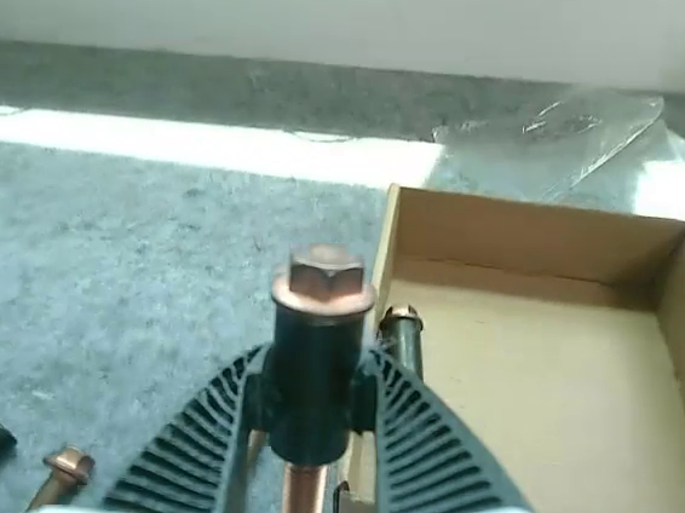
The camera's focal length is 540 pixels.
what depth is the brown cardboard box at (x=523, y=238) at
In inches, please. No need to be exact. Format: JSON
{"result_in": 11}
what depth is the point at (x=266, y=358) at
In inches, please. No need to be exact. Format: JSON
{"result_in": 5}
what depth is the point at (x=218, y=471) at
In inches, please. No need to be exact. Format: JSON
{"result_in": 3}
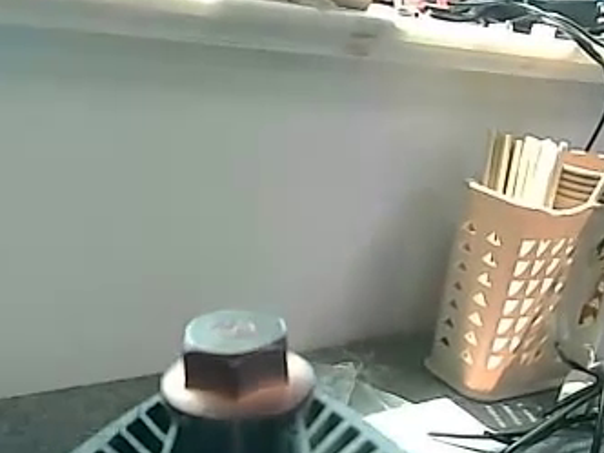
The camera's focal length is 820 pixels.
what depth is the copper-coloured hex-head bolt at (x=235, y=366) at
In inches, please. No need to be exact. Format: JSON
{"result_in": 4}
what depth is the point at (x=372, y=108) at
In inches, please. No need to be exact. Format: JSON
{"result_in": 25}
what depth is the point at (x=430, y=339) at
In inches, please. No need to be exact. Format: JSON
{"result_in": 30}
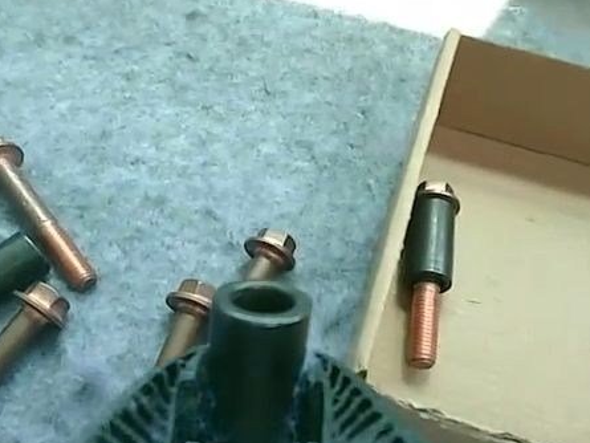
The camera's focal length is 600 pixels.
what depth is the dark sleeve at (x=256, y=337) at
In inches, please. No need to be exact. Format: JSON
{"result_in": 4}
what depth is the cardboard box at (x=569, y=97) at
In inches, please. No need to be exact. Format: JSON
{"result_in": 10}
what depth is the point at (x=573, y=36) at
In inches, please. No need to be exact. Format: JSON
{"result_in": 13}
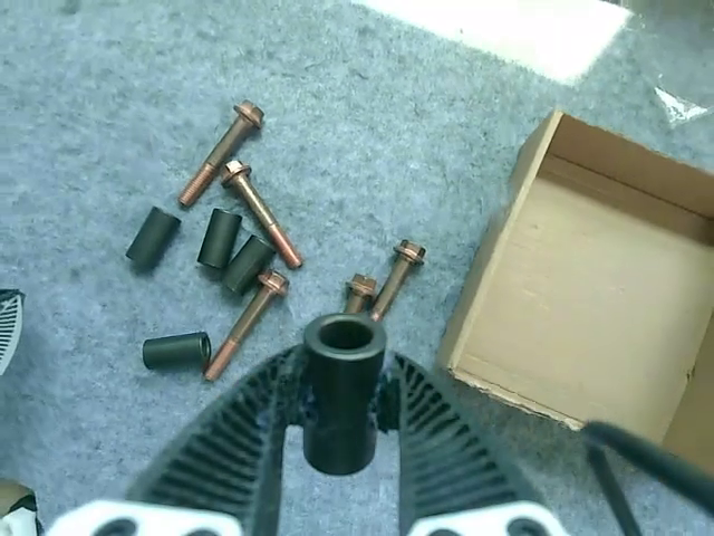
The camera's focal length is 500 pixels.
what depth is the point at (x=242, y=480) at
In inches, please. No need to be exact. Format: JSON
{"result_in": 3}
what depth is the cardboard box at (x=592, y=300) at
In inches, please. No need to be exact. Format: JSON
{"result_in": 12}
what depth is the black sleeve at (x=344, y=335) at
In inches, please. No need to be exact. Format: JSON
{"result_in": 5}
